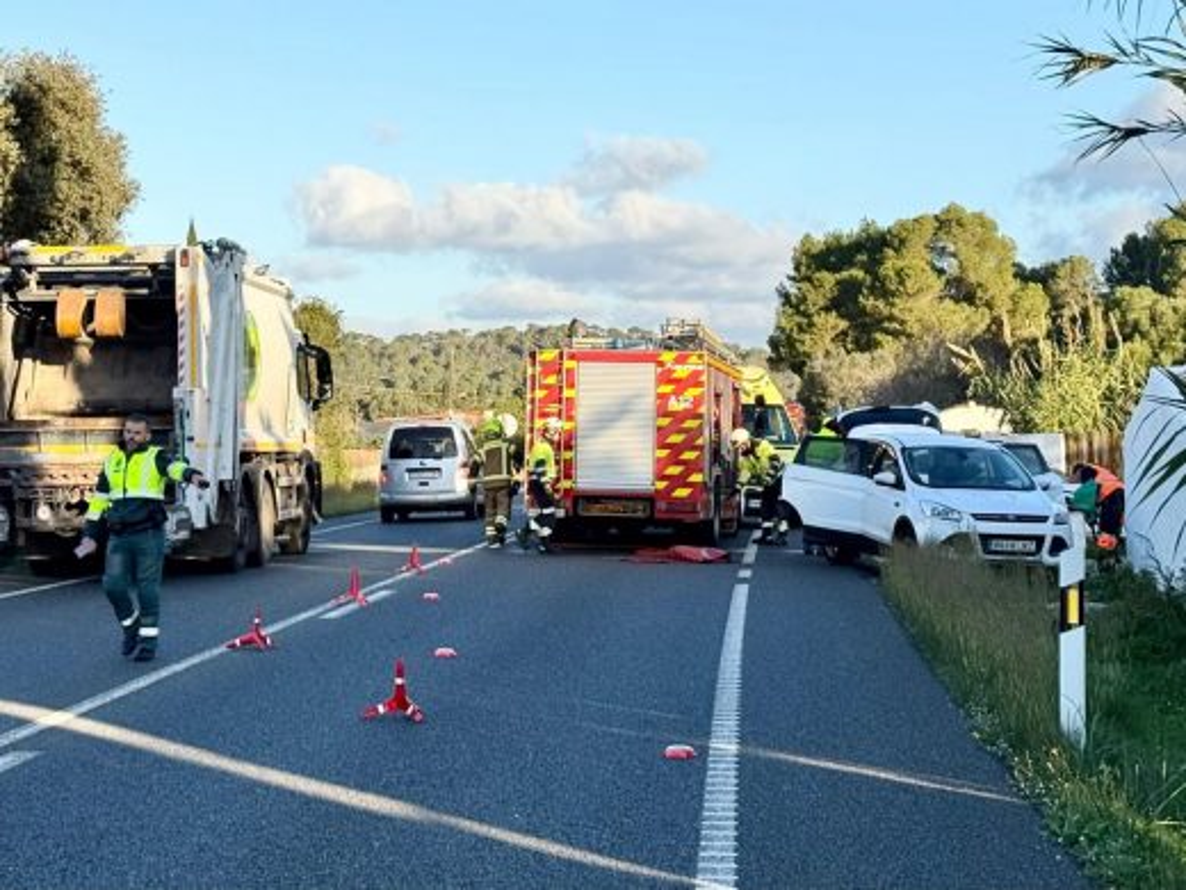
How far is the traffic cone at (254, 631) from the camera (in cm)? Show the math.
Edges: (226, 644), (272, 644)
Actual size ≈ 33.3 cm
Size in pixels = 272 − 226 = 46 px
Focal length ≈ 1730 px
Depth = focal length × actual size ÷ size in pixels = 1730 × 33.3 ÷ 46 = 1252.4 cm
